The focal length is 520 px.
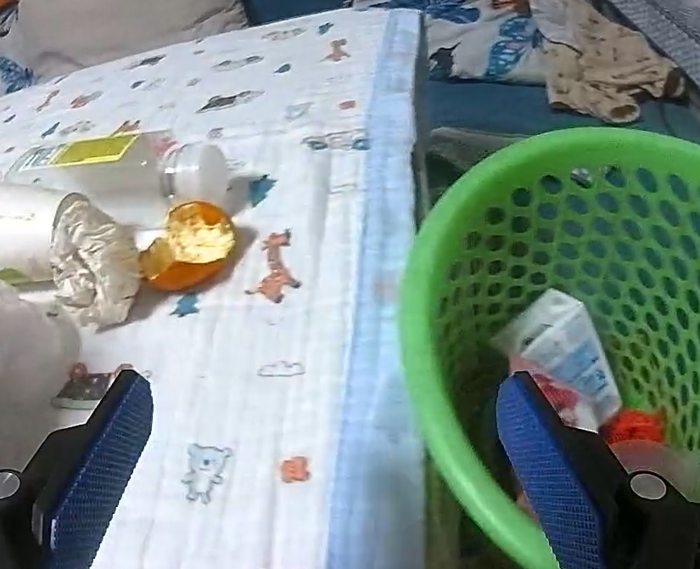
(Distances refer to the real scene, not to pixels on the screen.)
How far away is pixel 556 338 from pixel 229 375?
8.14 inches

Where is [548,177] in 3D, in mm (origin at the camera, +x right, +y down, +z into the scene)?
(117, -61, 286)

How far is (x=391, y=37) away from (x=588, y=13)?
2.338 ft

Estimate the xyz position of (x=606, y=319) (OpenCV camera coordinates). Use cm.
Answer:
(20.0, 3.1, 37.4)

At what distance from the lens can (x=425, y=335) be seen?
0.677ft

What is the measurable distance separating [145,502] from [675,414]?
0.389m

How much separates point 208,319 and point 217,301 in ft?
0.041

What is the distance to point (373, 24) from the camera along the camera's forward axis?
49.7cm

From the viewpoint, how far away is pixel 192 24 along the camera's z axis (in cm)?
107.5

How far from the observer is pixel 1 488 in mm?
68

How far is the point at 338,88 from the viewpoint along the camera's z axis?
408 millimetres

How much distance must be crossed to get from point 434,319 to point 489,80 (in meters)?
0.893

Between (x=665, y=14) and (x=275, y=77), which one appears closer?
(x=275, y=77)

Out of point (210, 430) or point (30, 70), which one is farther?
point (30, 70)

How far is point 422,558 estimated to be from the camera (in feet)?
0.536

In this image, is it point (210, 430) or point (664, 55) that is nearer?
point (210, 430)

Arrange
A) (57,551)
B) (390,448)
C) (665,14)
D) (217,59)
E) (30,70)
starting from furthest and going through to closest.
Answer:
(30,70) > (665,14) > (217,59) > (390,448) > (57,551)

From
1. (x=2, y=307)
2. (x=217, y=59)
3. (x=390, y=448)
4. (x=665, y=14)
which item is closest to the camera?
(x=390, y=448)

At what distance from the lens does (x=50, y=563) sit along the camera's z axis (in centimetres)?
6.3

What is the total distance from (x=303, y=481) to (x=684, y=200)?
27.9cm

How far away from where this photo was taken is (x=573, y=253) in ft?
1.103

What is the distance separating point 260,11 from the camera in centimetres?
116.4

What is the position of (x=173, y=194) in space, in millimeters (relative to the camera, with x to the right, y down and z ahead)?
(-105, -52, 296)
